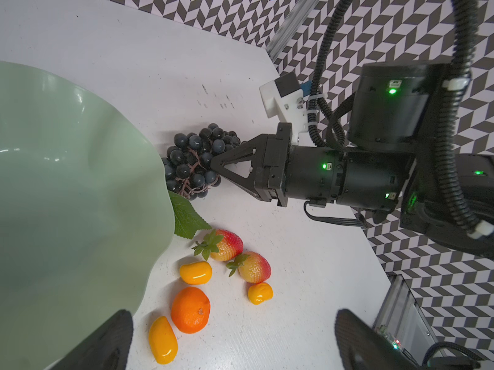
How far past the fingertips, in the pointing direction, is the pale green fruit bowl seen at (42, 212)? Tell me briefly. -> About 9.7 cm, forward only.
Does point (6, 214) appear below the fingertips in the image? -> No.
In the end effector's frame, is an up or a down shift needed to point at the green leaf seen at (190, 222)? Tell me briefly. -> Move the gripper down.
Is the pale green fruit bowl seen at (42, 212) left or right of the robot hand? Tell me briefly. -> I'm going with left.
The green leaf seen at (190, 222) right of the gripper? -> no
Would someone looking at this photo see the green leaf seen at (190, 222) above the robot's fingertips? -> Yes.
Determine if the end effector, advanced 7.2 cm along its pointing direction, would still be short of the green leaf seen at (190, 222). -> yes
